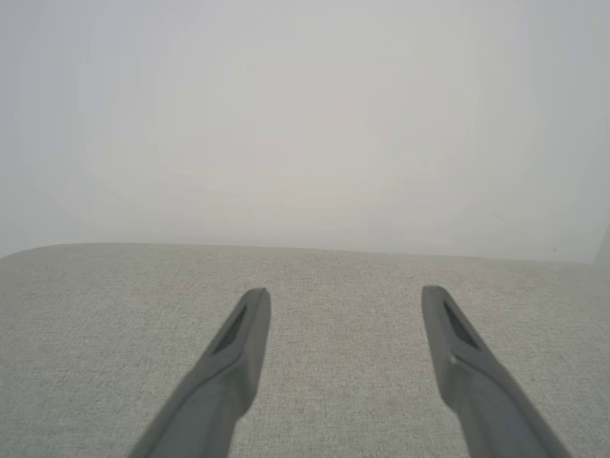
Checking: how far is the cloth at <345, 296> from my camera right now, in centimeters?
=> The depth is 39.5 cm.
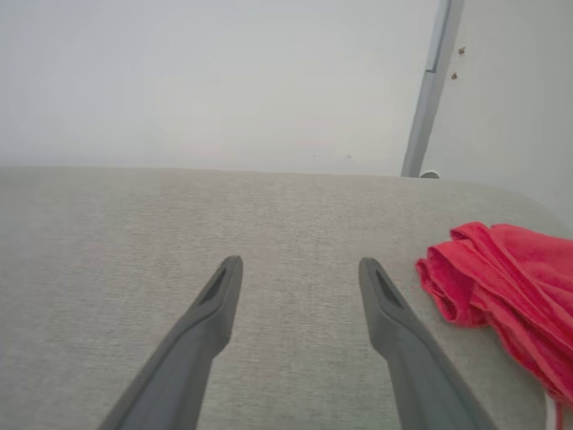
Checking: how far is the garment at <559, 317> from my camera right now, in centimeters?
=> The depth is 15.7 cm.
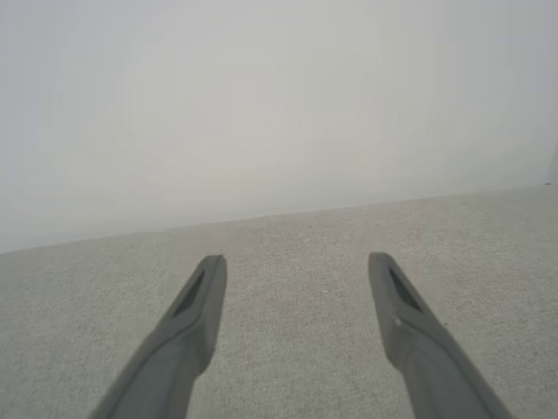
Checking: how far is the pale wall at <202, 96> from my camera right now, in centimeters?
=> The depth is 52.2 cm.
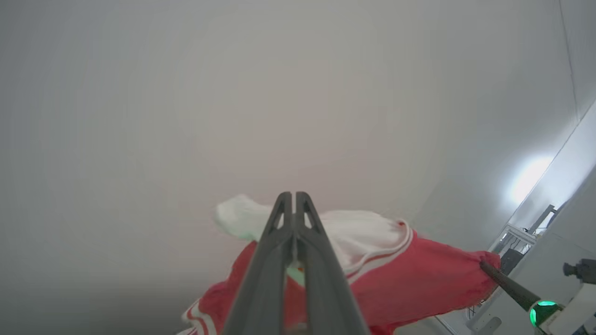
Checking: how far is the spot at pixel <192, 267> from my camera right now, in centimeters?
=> The depth is 34.1 cm.
